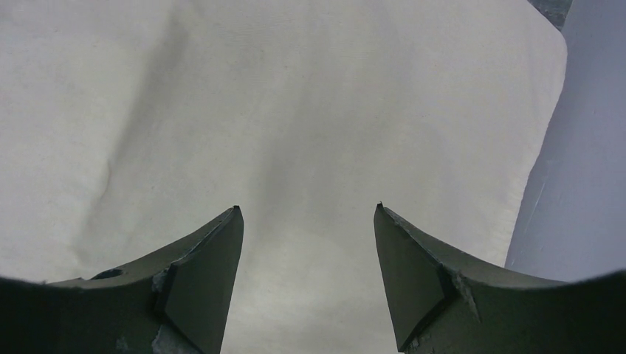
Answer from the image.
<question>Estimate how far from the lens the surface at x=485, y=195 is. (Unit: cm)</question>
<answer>27.5 cm</answer>
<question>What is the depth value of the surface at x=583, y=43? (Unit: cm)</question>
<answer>30.0 cm</answer>
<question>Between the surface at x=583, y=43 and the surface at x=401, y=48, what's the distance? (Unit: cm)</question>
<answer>20.8 cm</answer>
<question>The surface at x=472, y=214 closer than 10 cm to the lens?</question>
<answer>no</answer>
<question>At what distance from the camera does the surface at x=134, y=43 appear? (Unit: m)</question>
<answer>0.171 m</answer>
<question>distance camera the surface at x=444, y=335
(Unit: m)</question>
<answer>0.073 m</answer>
